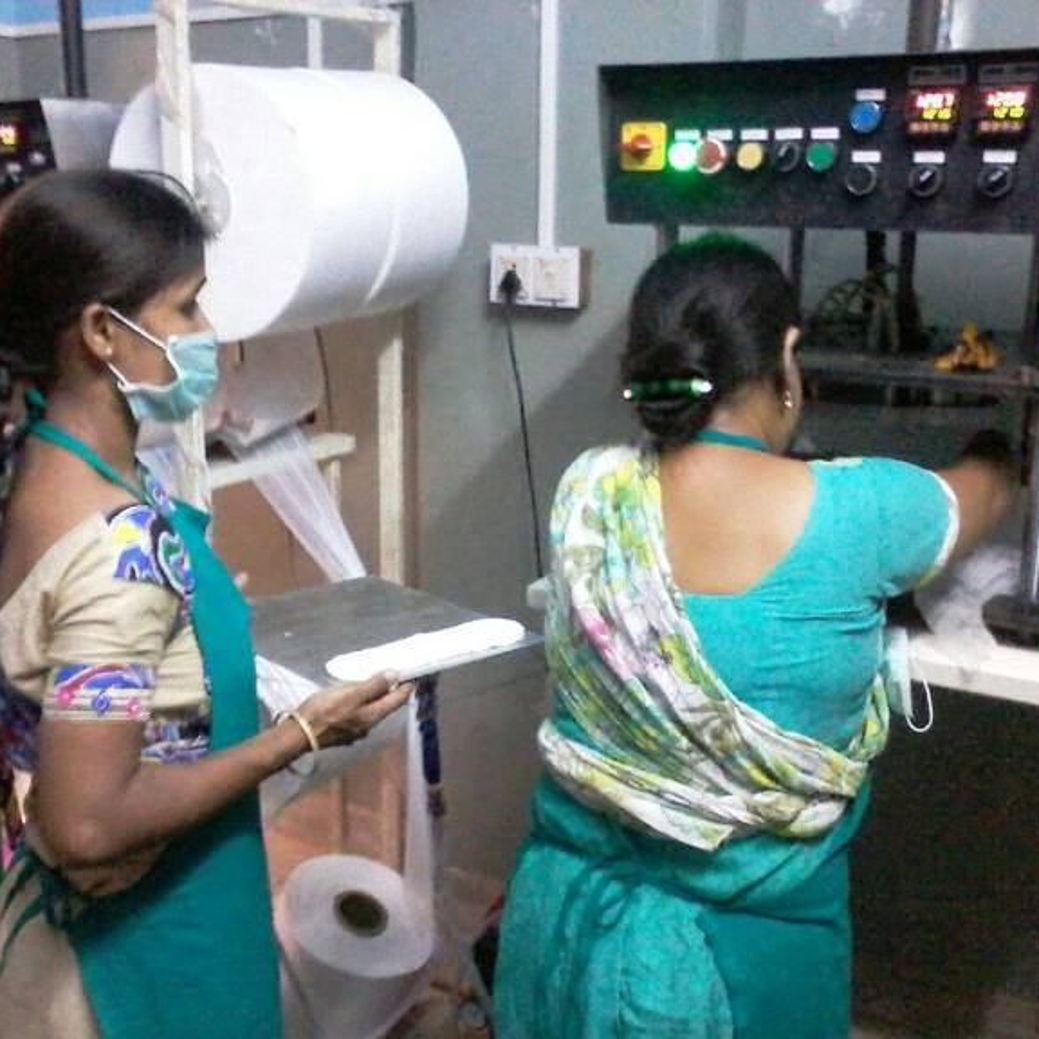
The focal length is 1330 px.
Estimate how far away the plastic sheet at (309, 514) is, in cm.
201.4
